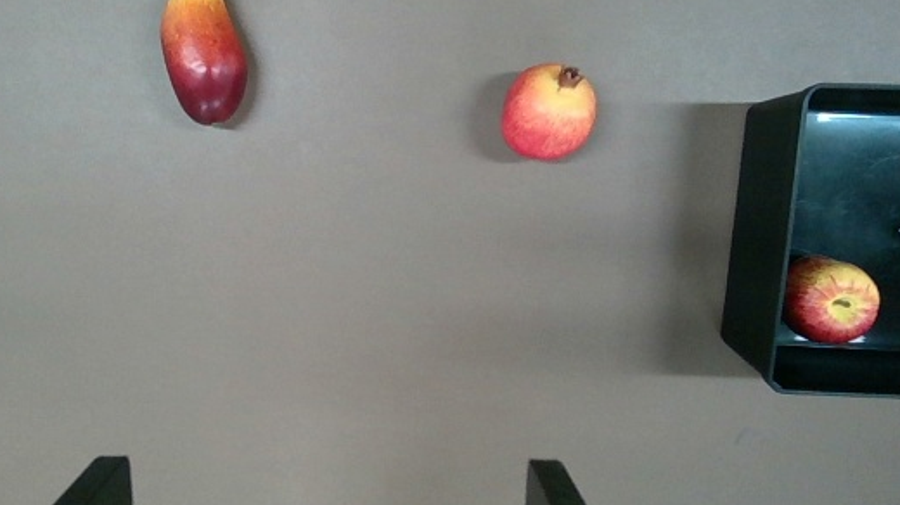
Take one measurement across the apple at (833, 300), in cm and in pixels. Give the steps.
Physical size ≈ 7.0 cm
Edges: (833, 260), (833, 343)
Size in the image = 343 − 260 = 83 px
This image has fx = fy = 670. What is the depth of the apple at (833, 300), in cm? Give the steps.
Depth = focal length × physical size ÷ size in the image = 670 × 7.0 ÷ 83 = 56.5 cm
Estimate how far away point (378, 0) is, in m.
0.592
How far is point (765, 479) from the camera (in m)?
0.648
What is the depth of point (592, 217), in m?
0.615
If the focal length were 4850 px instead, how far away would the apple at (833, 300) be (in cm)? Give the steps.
Depth = focal length × physical size ÷ size in the image = 4850 × 7.0 ÷ 83 = 409.0 cm
